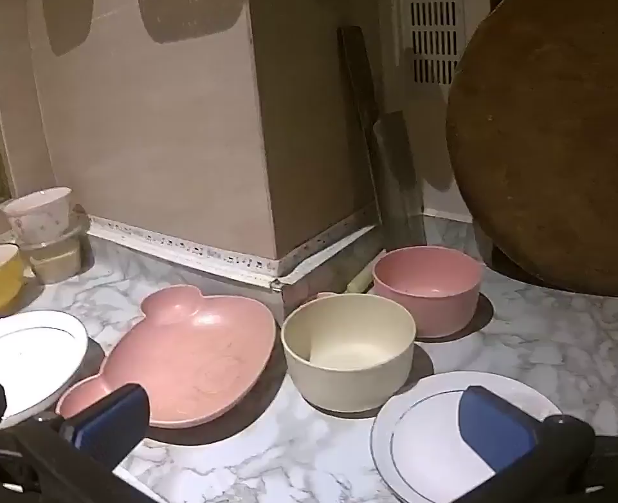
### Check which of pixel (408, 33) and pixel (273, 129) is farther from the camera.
pixel (408, 33)

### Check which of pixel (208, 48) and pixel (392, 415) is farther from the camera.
pixel (208, 48)

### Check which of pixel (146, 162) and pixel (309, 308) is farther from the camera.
pixel (146, 162)

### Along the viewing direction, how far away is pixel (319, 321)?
43.1 centimetres

